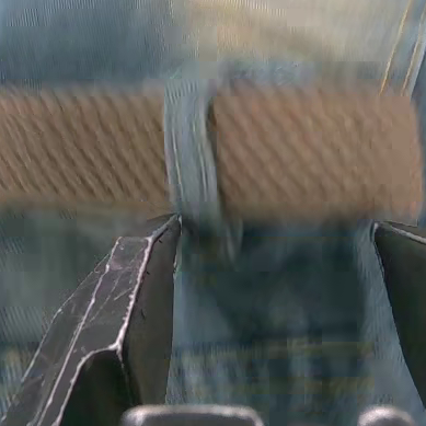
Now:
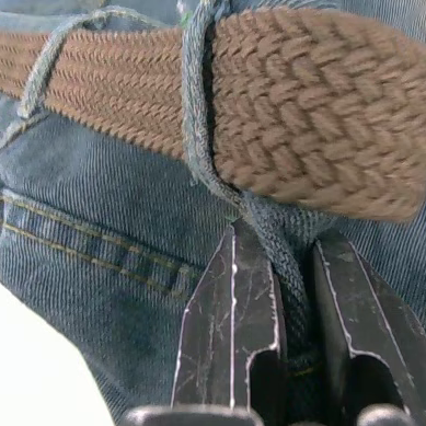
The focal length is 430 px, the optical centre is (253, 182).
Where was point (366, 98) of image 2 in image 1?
moved
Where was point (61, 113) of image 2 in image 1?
out of view
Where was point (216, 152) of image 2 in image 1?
moved
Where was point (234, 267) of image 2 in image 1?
on the gripper
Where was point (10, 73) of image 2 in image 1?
out of view
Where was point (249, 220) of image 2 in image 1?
moved
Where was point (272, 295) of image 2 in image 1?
on the gripper
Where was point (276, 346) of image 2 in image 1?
on the gripper
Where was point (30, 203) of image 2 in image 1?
out of view
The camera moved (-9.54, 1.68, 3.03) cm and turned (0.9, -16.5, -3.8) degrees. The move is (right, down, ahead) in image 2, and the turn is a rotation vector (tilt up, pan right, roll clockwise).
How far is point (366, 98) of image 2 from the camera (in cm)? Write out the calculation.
Same point in image 1: it moved, so can't triangulate
Depth by eye ≈ 7.1 cm
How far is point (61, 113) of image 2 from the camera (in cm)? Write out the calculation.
Same point in image 1: out of view, so can't triangulate
Depth by eye ≈ 12.5 cm
